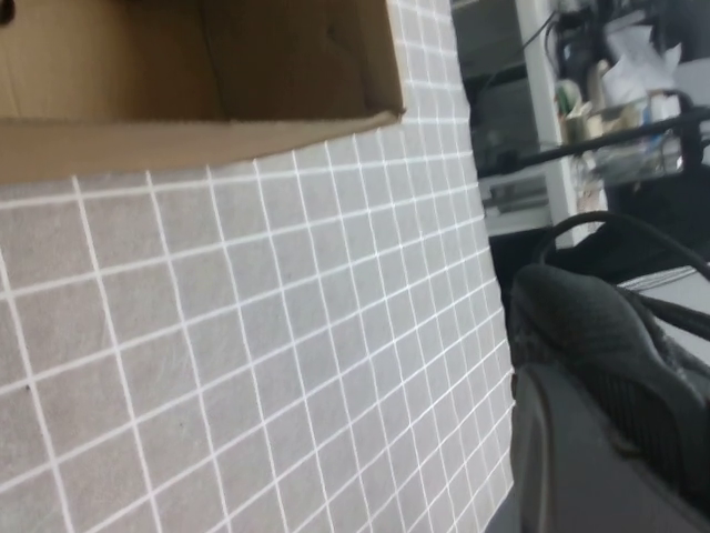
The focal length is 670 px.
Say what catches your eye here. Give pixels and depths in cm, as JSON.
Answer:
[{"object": "knit", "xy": [599, 322], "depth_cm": 11.6}]

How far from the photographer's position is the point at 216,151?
0.334m

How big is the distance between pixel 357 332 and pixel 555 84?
961 millimetres

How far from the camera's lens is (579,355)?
0.113 metres

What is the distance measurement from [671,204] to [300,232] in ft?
3.879

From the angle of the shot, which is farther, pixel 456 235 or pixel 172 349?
pixel 456 235

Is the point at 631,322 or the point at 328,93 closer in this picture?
the point at 631,322

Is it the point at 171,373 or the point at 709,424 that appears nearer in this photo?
the point at 709,424

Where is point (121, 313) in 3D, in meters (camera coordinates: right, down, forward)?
(-0.120, 0.017, 0.354)

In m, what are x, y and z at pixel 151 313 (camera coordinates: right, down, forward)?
(-0.110, 0.018, 0.371)

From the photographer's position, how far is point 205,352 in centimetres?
40.2

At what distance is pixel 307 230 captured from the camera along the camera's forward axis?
508mm

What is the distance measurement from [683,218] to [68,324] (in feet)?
4.555

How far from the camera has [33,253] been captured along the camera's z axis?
0.316 metres

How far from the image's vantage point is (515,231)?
1.447 m

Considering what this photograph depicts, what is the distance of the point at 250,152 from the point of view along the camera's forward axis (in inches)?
14.79

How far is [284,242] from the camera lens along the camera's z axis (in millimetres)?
481

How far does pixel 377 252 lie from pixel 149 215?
257 mm
